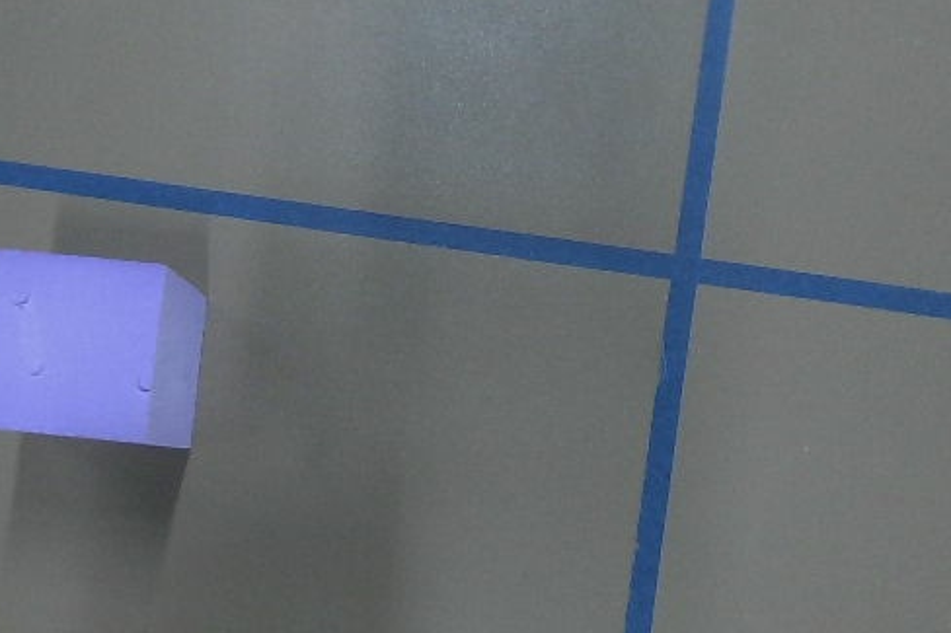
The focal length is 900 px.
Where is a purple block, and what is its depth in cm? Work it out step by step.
Location: (86, 339)
Edges: (78, 435), (97, 257)
Span in the image = √((97 − 78)² + (435 − 257)²) = 179 px
True span ≈ 6.0 cm
Distance = focal length × true span / span in the image = 900 × 6.0 / 179 = 30.2 cm
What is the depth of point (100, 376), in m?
0.30
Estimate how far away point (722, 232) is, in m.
0.35
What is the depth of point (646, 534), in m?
0.34
